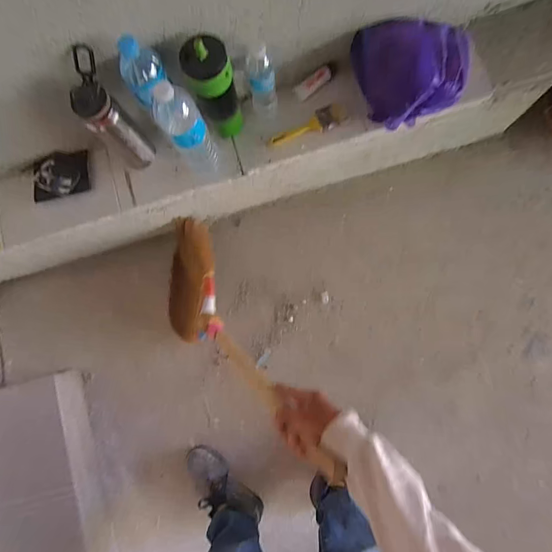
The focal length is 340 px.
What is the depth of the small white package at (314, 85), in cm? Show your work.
Opposite edges: (296, 96), (331, 69)
Real size parallel to the image plane: about 10.1 cm
Size in pixels = sqrt((331 - 296)^2 + (96 - 69)^2) = 44 px
Distance = focal length * real size / size in pixels = 340 * 10.1 / 44 = 78.0 cm
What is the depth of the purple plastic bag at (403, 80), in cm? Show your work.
Opposite edges: (352, 66), (469, 66)
Real size parallel to the image plane: about 25.0 cm
Size in pixels = 469 - 352 = 117 px
Distance = focal length * real size / size in pixels = 340 * 25.0 / 117 = 72.6 cm
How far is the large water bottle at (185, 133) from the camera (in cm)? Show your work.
Opposite edges: (155, 85), (217, 170)
Real size parallel to the image plane: about 21.0 cm
Size in pixels = sqrt((217 - 155)^2 + (170 - 85)^2) = 105 px
Distance = focal length * real size / size in pixels = 340 * 21.0 / 105 = 68.0 cm
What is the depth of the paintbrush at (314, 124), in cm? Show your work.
Opposite edges: (270, 140), (344, 111)
Real size parallel to the image plane: about 18.2 cm
Size in pixels = sqrt((344 - 270)^2 + (140 - 111)^2) = 79 px
Distance = focal length * real size / size in pixels = 340 * 18.2 / 79 = 78.3 cm
